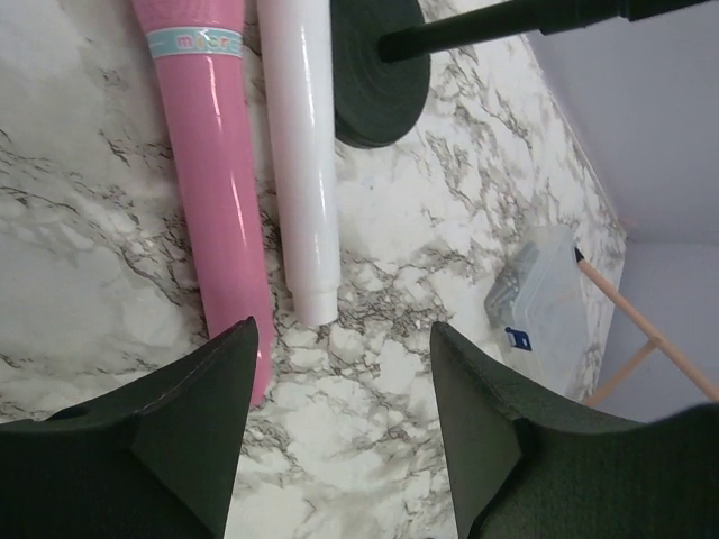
Where along the depth axis is the surface at (117,394), counting from the camera in millimeters? Just the number. Answer: 85
Calculate the distance from the surface at (39,149) to the surface at (178,238). Report lengths in millimeters. Just the number. Answer: 64
Which is further into the scene, the surface at (88,127) or the surface at (606,255)? Answer: surface at (606,255)
Which is further into the scene, the surface at (88,412) or the surface at (39,149)? Answer: surface at (39,149)
What is the depth value of the surface at (178,238) in millimeters? Just the number. Answer: 210
What's the z-distance of the surface at (461,81) from the camera in millimeters? Just the number. Answer: 369
